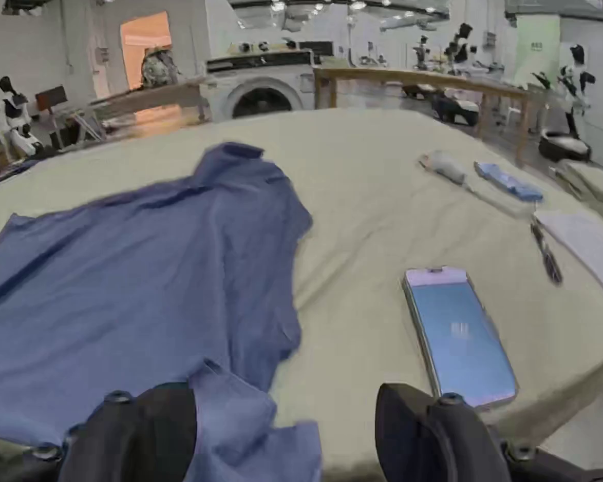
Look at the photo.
At what distance from the camera does pixel x=481, y=85 appear? Spell it out.

five feet

At what distance from the camera does pixel x=132, y=98 appear? Spell it out.

five feet

At what distance from the camera does pixel x=89, y=41 appear? Spell it out.

thirteen feet

At what distance from the camera does pixel x=107, y=300 appear? Spell it out.

one foot

At what distance from the camera does pixel x=304, y=267 appear? Spell it out.

one foot

At what distance from the camera does pixel x=166, y=68 appear? Spell it out.

five feet

